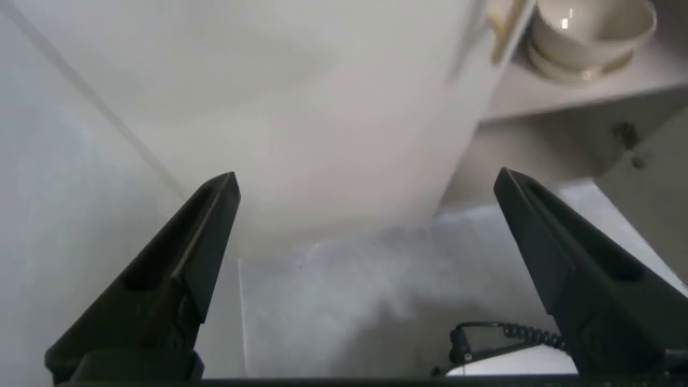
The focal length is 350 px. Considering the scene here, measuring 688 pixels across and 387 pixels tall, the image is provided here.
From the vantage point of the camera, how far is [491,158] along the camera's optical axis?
74.7 centimetres

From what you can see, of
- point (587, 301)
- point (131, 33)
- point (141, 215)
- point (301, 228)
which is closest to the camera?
point (587, 301)

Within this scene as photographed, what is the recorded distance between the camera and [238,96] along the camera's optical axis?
0.984 feet

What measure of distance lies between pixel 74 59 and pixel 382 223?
0.53m

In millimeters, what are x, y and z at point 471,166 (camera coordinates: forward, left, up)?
(739, -270, 65)

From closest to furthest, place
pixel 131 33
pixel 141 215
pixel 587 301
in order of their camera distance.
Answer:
1. pixel 587 301
2. pixel 131 33
3. pixel 141 215

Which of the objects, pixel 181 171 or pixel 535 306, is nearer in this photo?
pixel 181 171

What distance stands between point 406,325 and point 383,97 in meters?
0.54

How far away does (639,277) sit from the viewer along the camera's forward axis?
0.270 feet

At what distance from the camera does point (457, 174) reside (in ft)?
2.39

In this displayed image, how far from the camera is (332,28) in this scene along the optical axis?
0.855 ft

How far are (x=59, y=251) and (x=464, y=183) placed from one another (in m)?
0.66

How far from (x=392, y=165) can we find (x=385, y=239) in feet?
1.18

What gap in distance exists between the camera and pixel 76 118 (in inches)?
10.86

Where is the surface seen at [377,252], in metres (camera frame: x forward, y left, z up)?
(0.796, -0.079, -0.124)

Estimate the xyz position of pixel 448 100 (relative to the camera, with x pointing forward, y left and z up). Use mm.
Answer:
(379, -114, 105)

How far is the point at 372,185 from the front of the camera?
522mm

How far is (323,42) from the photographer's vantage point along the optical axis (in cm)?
27.0

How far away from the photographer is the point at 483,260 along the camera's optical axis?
0.79 m

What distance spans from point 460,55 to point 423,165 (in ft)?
0.67

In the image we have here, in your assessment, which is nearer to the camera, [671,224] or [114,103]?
[114,103]

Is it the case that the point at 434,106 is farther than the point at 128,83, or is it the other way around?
the point at 434,106

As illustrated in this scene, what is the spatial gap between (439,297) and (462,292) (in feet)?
0.17
